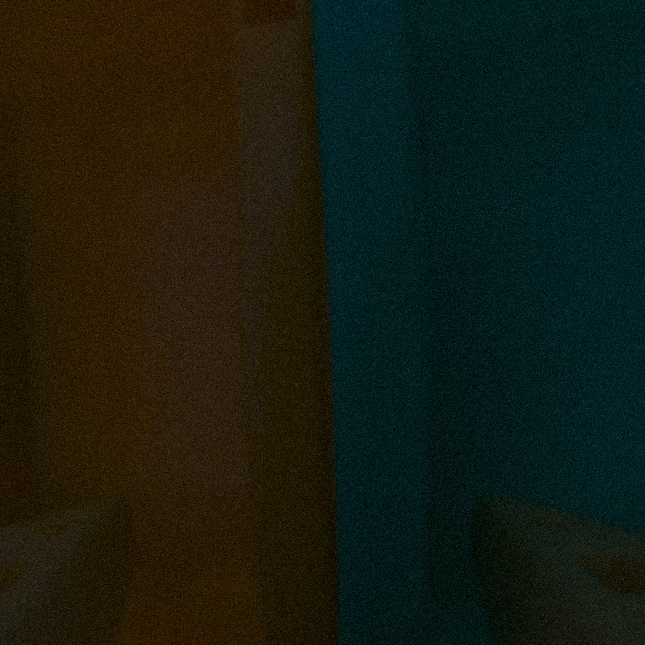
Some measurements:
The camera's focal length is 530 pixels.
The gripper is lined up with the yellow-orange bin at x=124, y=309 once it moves 5 cm left and 1 cm up.
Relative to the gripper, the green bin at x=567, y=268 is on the right.
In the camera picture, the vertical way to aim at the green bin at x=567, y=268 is up.
